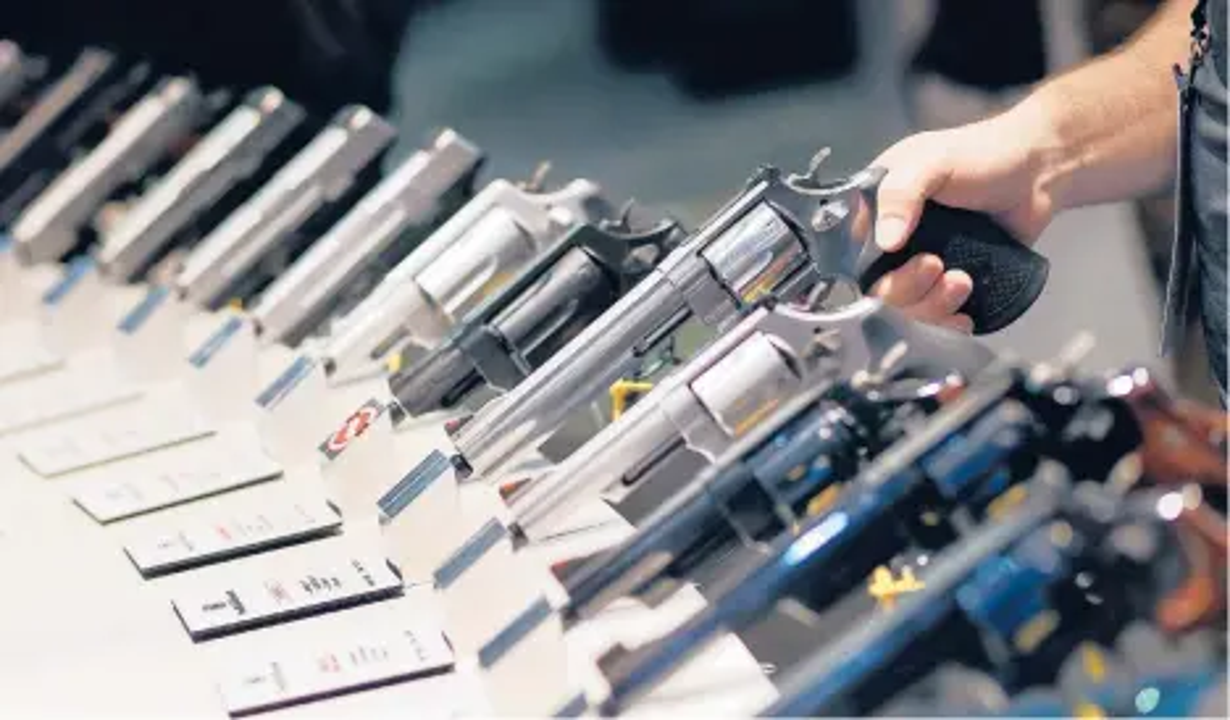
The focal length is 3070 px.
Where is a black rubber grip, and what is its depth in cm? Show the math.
Location: (976, 258)
Edges: (865, 248), (1042, 290)
Span in the image = √((1042 - 865)² + (290 - 248)²) = 182 px
True span ≈ 7.8 cm
Depth = focal length × true span / span in the image = 3070 × 7.8 / 182 = 131.6 cm
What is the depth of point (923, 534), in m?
1.062
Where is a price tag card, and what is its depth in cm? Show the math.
Location: (285, 597)
Edges: (180, 618), (398, 576)
Span in the image = √((398 - 180)² + (618 - 576)²) = 222 px
True span ≈ 9.3 cm
Depth = focal length × true span / span in the image = 3070 × 9.3 / 222 = 128.6 cm
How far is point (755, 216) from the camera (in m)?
1.333
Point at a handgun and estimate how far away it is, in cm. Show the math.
Location: (747, 274)
Edges: (453, 437), (984, 216)
Span in the image = √((984 - 453)² + (437 - 216)²) = 575 px
True span ≈ 25.1 cm
Depth = focal length × true span / span in the image = 3070 × 25.1 / 575 = 134.0 cm
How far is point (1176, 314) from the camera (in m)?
1.360
